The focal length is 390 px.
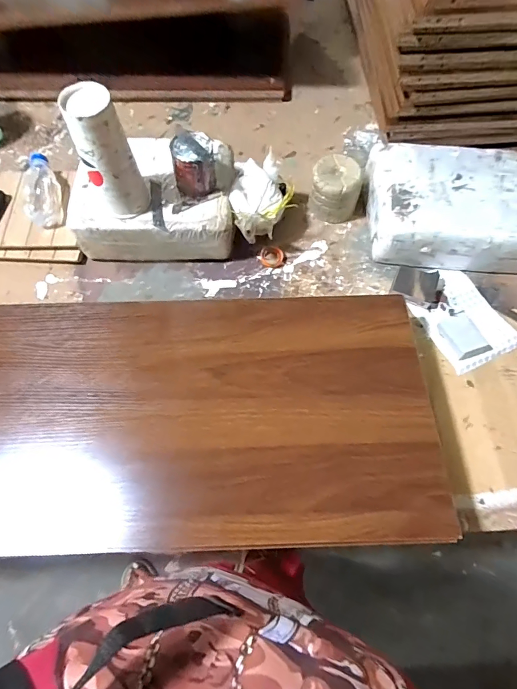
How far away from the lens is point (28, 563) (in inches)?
54.48

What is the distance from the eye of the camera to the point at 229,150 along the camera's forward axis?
0.706m

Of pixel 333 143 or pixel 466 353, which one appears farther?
pixel 333 143

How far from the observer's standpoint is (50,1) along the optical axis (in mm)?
865

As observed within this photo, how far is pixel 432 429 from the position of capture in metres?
0.468

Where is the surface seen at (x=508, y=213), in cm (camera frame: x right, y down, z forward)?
(40.6, -21.3, 62.6)

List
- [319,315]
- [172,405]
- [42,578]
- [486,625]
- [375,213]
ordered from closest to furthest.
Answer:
[172,405] < [319,315] < [375,213] < [486,625] < [42,578]

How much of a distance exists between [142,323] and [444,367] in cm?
47.2

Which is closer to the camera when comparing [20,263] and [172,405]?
[172,405]

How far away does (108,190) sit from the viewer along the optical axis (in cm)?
56.9

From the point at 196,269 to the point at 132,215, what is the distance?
14.0 cm

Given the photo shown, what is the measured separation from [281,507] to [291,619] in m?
0.197

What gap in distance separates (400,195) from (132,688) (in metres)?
0.683

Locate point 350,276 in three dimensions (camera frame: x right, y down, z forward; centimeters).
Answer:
(16.6, -12.4, 70.0)

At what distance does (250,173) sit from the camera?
2.170 feet

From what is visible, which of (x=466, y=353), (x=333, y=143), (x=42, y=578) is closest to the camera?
(x=466, y=353)

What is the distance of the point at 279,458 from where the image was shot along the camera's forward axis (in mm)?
463

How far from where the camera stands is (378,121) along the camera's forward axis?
802 mm

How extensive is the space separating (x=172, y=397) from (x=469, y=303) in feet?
1.732

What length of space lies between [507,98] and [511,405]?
0.551 m

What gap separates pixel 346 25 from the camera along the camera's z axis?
0.905 meters

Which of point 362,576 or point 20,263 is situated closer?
point 20,263

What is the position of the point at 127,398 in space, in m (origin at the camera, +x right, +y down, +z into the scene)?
(-0.171, 0.071, 0.503)
